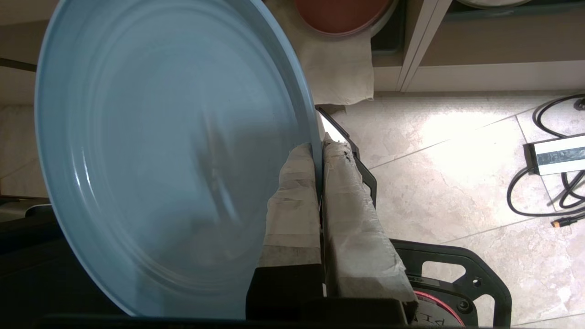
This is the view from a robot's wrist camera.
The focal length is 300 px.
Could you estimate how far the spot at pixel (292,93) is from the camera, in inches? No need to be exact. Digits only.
5
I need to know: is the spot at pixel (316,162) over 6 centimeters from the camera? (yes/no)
yes
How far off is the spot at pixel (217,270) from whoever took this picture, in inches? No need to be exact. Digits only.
7
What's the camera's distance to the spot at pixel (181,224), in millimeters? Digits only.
182
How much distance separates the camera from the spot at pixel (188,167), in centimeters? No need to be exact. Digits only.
18
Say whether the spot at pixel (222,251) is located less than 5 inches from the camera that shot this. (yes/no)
no
